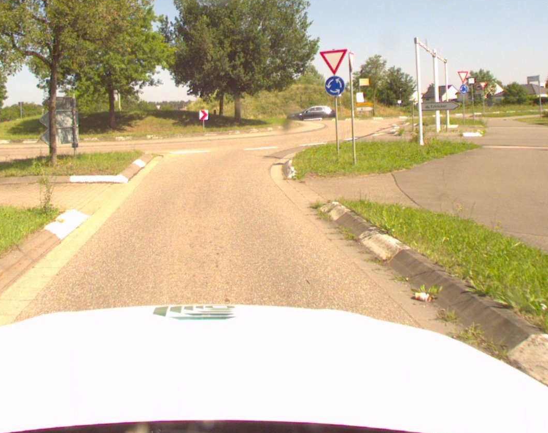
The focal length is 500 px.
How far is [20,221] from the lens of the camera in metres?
5.96

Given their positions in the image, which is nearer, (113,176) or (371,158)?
(113,176)

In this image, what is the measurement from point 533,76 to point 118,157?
36.4m

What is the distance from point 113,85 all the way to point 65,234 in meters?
21.9

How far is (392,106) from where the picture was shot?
246 ft

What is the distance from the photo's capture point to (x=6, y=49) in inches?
361

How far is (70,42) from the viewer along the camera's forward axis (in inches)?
376

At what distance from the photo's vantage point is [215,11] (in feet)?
95.0

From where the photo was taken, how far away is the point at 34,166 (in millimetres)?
12056

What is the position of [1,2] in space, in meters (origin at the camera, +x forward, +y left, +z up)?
(9.74, 6.04, 4.58)

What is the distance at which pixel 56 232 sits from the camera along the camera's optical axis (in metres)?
6.14

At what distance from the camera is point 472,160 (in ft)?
50.2

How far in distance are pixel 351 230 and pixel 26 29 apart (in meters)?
7.73

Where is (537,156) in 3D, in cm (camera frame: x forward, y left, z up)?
(1610, -746, 184)

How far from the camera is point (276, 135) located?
26.3 meters

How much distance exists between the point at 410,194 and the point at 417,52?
35.7 ft

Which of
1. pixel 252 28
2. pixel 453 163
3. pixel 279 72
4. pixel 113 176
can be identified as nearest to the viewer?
pixel 113 176

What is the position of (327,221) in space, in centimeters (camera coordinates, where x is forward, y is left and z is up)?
(755, -70, -5)

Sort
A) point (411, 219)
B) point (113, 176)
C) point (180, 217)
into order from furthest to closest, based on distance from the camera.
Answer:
point (113, 176) > point (180, 217) > point (411, 219)

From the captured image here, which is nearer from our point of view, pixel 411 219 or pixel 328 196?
pixel 411 219

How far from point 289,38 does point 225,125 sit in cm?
671

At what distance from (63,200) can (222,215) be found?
10.2 ft

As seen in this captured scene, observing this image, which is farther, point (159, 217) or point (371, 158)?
point (371, 158)
